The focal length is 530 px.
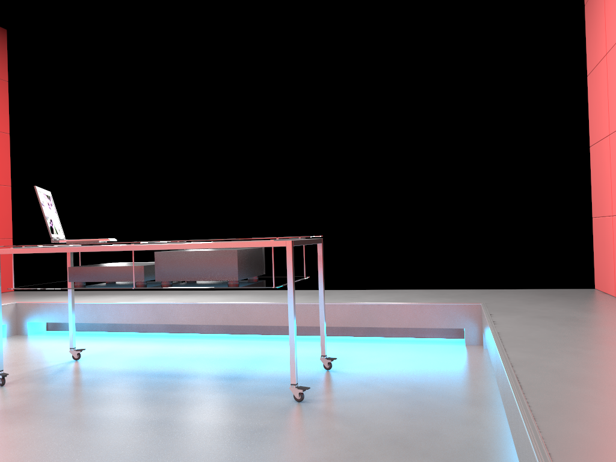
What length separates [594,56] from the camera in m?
3.56

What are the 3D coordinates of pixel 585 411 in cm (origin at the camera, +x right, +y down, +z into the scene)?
(66, 43, 128)

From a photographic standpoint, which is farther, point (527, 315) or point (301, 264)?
point (301, 264)

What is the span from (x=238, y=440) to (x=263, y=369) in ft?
3.14

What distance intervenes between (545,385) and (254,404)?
3.85 ft

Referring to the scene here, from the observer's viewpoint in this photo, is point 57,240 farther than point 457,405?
Yes

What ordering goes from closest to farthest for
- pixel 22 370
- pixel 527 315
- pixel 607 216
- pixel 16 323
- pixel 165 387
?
pixel 165 387
pixel 527 315
pixel 22 370
pixel 607 216
pixel 16 323

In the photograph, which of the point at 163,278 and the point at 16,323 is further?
the point at 16,323

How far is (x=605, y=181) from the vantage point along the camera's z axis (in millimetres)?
3405

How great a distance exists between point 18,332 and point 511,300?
3.58 meters

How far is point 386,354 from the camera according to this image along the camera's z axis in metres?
3.04

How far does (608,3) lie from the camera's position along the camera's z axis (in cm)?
321

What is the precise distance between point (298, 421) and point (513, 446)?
0.75m

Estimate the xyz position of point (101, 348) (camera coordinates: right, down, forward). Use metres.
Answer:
(-1.34, 0.77, 3.47)

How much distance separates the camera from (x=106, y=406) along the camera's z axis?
225 centimetres

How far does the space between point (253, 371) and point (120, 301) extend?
161cm

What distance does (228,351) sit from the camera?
3.27m

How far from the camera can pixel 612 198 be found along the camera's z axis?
328 cm

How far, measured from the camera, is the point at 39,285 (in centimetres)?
275

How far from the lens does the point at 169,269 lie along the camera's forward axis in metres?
2.55

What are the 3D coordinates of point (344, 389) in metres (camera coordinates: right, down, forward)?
(0.17, 0.71, 2.38)

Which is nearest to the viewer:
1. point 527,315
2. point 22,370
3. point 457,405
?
point 457,405

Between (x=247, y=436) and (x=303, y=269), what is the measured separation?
8.19 feet
